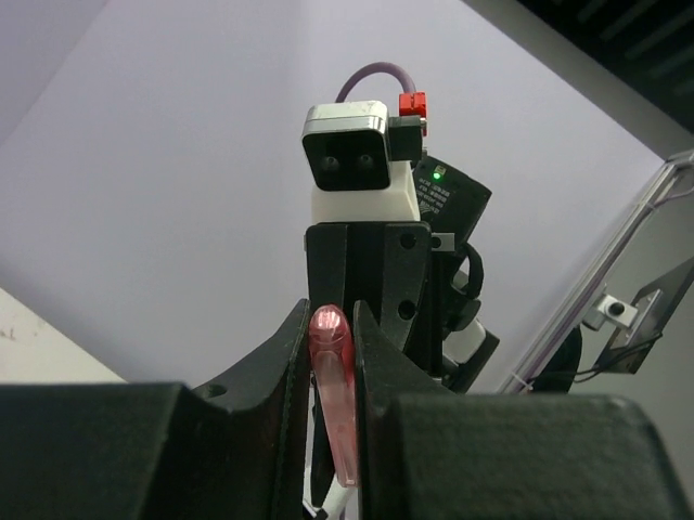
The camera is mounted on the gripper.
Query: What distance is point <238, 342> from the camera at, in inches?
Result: 31.3 inches.
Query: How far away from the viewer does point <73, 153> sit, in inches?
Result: 31.0 inches from the camera.
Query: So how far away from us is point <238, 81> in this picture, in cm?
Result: That's 78.9 centimetres.
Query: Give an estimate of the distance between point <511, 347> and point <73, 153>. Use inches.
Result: Estimated: 35.3 inches.
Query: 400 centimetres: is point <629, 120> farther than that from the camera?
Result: no
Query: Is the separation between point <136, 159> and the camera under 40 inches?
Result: yes
